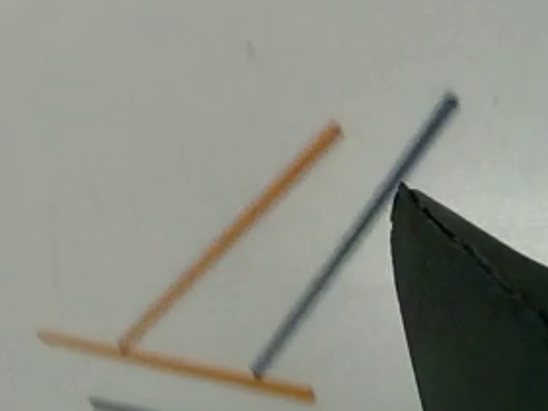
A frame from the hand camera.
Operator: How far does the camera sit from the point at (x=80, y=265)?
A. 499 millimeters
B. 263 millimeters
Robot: A.
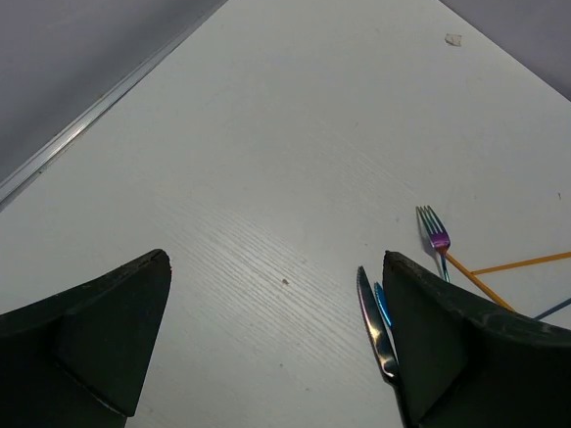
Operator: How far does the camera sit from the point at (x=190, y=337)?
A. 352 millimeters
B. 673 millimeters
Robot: A.
